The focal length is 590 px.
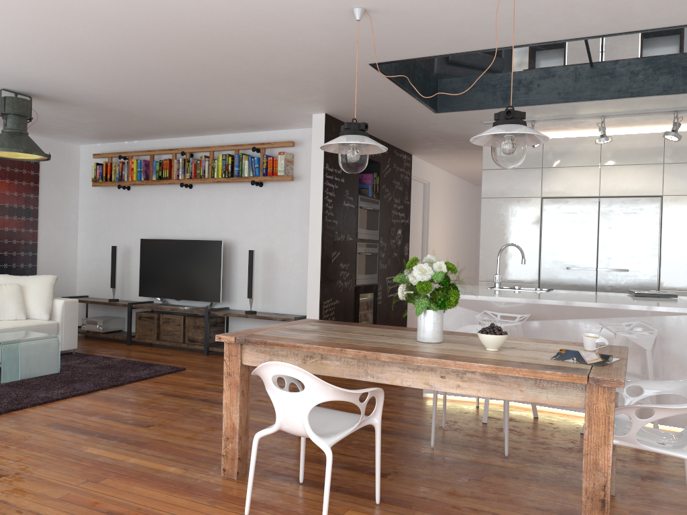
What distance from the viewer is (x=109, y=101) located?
5.50 m

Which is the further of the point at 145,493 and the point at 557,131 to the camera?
the point at 557,131

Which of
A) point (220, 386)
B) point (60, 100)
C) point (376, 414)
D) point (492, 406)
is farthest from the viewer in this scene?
point (60, 100)

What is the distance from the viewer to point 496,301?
4578mm

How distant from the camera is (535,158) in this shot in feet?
20.7

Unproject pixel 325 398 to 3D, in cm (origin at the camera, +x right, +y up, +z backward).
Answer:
(-7, -59, -248)

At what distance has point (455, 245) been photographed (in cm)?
998

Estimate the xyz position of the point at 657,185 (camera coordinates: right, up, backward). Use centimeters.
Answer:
(306, 70, -579)

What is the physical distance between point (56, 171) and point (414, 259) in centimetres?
625

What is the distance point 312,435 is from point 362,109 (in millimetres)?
3693

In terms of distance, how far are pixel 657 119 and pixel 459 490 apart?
4.26 metres

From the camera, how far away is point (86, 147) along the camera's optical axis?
7904 millimetres

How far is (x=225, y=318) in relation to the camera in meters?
6.87

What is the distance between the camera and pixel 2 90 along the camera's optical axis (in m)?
5.20

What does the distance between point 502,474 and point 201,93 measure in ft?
12.5

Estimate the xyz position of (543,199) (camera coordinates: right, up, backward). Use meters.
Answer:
(2.11, 0.61, -6.28)

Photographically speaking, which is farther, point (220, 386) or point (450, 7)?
point (220, 386)

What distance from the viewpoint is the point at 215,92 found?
16.6 ft

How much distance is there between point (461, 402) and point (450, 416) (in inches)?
18.2

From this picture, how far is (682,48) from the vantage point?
14.9 ft

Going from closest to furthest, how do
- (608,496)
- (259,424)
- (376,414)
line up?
1. (608,496)
2. (376,414)
3. (259,424)

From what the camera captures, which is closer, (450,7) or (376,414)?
(376,414)

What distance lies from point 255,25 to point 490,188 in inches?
146
